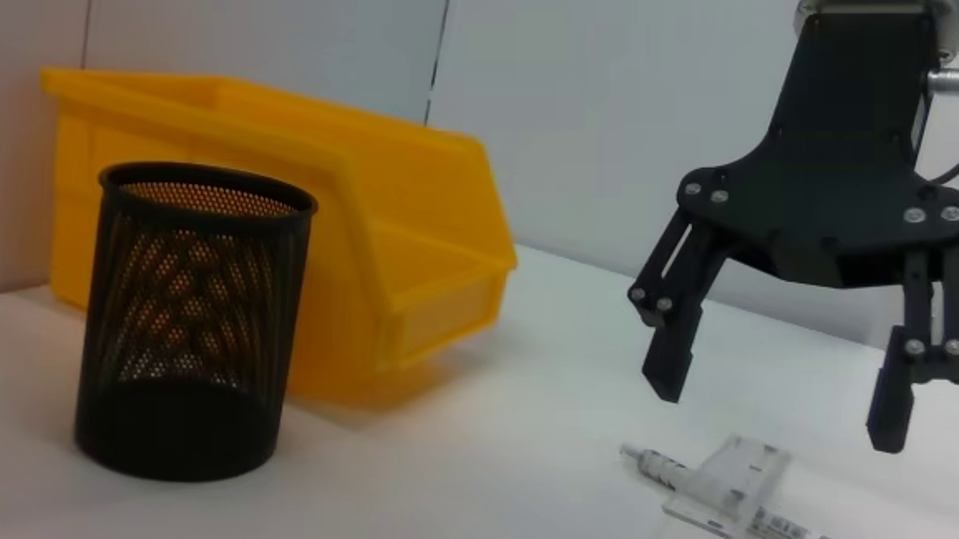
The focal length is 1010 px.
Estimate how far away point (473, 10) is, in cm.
88.4
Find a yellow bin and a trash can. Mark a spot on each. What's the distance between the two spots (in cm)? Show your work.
Yellow bin: pixel (413, 251), depth ≈ 56.2 cm
Trash can: pixel (203, 244), depth ≈ 35.6 cm
Offset across the image ≈ 6.7 cm
Depth offset = 56.2 - 35.6 = 20.6 cm
Straight-line distance = √(offset across the image² + depth offset²) = √(6.7² + 20.6²) = 21.7 cm
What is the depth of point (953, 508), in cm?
49.1
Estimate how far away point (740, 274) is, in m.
0.817
